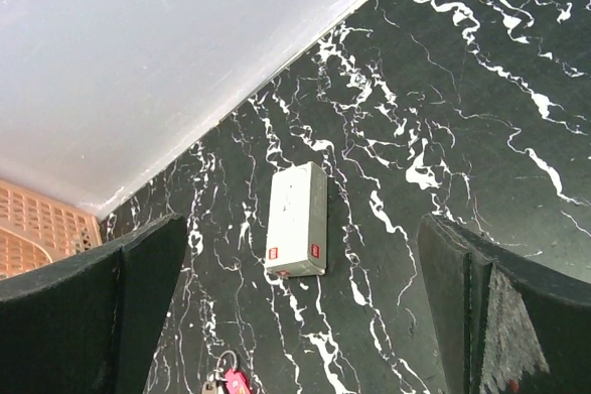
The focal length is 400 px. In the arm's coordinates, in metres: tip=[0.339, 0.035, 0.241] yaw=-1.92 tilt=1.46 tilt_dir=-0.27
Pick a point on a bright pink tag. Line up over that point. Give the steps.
Bright pink tag: pixel (238, 389)
Going straight down, the gripper lands at: (471, 321)
Error right in the picture: about -0.237 m
Error up in the picture: about -0.036 m
Picture right, in the arm's axes = (cos(yaw), sin(yaw)) = (cos(-1.92), sin(-1.92)) = (-0.342, -0.940)
Picture up, in the arm's axes = (-sin(yaw), cos(yaw)) = (0.940, -0.342)
Move = error right * picture right + error up * picture up = -0.237 * (-0.342, -0.940) + (-0.036) * (0.940, -0.342) = (0.047, 0.235) m
New position = tip + move = (0.339, 0.035) + (0.047, 0.235) = (0.386, 0.270) m
Length of the move = sqrt(0.047^2 + 0.235^2) = 0.240 m
Lined up before moving (within 0.02 m)? 0.240 >= 0.02, so no
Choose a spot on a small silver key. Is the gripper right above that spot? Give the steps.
Small silver key: pixel (208, 392)
Going straight down, the gripper lands at: (471, 321)
Error right in the picture: about -0.280 m
Error up in the picture: about -0.037 m
Picture right, in the arm's axes = (cos(yaw), sin(yaw)) = (cos(-1.92), sin(-1.92)) = (-0.342, -0.940)
Picture up, in the arm's axes = (-sin(yaw), cos(yaw)) = (0.940, -0.342)
Move = error right * picture right + error up * picture up = -0.280 * (-0.342, -0.940) + (-0.037) * (0.940, -0.342) = (0.061, 0.276) m
New position = tip + move = (0.339, 0.035) + (0.061, 0.276) = (0.400, 0.311) m
Length of the move = sqrt(0.061^2 + 0.276^2) = 0.283 m
Lined up (within 0.02 m)? 0.283 >= 0.02, so no
